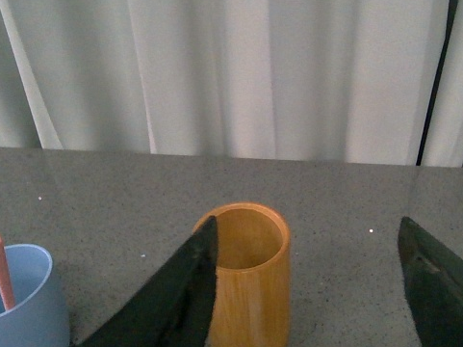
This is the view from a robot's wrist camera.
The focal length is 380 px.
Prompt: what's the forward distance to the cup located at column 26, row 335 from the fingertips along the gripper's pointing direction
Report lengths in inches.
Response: 4.0 in in the pointing direction.

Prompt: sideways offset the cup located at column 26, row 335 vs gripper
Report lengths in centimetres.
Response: Roughly 19.6 cm left for the cup located at column 26, row 335.

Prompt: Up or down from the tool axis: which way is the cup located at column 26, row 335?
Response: For pointing at the cup located at column 26, row 335, the required vertical shift in the gripper's own frame is down.

